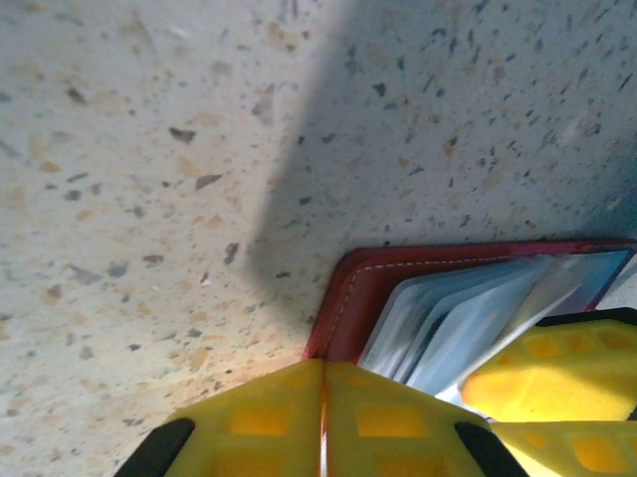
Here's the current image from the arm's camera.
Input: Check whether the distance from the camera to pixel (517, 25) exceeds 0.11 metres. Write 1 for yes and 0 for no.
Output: 0
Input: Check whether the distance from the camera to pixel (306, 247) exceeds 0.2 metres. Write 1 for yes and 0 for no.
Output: 0
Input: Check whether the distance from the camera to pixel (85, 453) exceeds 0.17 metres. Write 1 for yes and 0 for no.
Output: 0
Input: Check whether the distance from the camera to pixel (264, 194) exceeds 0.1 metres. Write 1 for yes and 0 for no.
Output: 0
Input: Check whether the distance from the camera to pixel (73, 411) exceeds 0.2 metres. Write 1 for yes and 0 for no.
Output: 0
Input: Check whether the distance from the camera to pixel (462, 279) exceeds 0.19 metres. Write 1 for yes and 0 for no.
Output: 0
